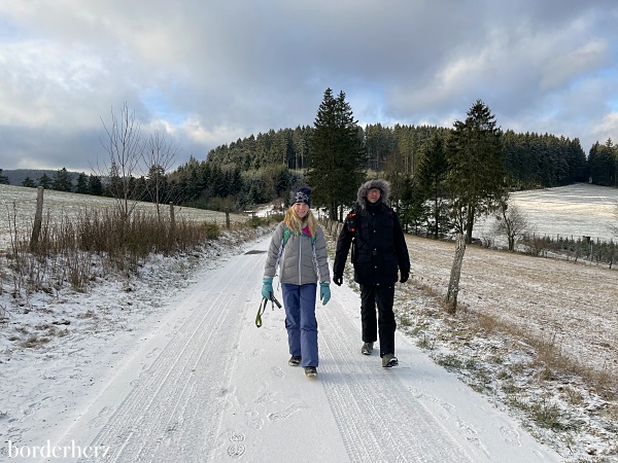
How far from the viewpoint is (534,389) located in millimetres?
3906

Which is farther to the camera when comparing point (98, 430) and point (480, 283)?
point (480, 283)

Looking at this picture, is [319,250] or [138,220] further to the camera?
[138,220]

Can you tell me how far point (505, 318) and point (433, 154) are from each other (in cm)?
3527

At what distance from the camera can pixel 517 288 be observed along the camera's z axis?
1392 cm

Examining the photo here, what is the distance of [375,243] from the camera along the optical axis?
4336 millimetres

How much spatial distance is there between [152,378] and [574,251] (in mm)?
41861

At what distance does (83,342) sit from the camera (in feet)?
16.3

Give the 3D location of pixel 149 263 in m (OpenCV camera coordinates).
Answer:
(-4.48, 0.91, 9.95)

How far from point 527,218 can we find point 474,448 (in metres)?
62.3

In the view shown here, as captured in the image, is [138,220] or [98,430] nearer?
[98,430]

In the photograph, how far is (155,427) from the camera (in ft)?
9.85

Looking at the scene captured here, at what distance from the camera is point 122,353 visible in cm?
467

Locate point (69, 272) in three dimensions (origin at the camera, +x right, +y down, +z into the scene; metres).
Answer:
(-4.79, 0.81, 7.07)

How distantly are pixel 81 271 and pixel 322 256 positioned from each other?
5706 millimetres

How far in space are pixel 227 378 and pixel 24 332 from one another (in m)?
3.21

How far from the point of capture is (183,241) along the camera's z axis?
13227 mm

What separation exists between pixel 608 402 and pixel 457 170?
104 feet

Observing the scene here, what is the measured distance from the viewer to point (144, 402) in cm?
339

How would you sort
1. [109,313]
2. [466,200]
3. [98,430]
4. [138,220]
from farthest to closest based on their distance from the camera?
1. [466,200]
2. [138,220]
3. [109,313]
4. [98,430]

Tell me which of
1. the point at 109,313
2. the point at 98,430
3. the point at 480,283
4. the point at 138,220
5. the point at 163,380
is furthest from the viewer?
the point at 480,283

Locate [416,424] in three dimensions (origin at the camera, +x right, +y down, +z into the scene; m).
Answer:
(0.96, 1.72, 3.15)

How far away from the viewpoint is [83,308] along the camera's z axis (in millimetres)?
6242
